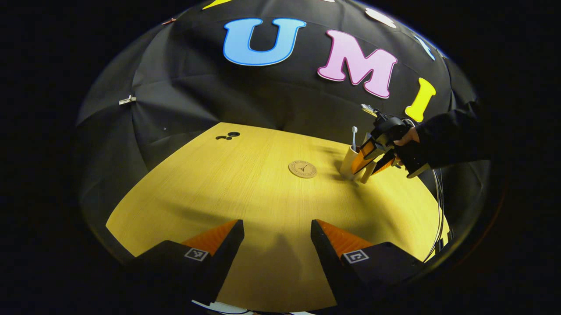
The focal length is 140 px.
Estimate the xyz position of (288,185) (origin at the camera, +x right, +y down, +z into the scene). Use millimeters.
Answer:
(20, 70, 358)

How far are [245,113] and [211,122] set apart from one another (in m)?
0.190

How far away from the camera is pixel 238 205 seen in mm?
274

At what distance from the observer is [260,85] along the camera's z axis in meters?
0.502

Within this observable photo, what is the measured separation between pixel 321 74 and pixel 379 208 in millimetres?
573

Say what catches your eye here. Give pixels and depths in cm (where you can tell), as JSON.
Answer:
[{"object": "cup", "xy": [349, 161], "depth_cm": 41.3}, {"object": "dark sleeve", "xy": [452, 135]}]

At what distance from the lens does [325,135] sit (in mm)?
647

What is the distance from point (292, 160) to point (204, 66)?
0.602 m

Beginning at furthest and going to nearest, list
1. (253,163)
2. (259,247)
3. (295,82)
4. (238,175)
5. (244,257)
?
(295,82) > (253,163) > (238,175) > (259,247) > (244,257)

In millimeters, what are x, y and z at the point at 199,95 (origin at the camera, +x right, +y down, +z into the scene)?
(-379, -350, 504)

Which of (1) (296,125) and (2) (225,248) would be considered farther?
(1) (296,125)

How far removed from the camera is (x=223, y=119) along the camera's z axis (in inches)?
25.10

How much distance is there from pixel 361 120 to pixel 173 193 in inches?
30.14

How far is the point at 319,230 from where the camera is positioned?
0.123 meters

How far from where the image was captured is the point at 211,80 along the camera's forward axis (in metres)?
0.466

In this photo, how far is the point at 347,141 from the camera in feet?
2.127

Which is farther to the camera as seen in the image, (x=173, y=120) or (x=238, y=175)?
(x=173, y=120)

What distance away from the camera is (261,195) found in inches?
12.30
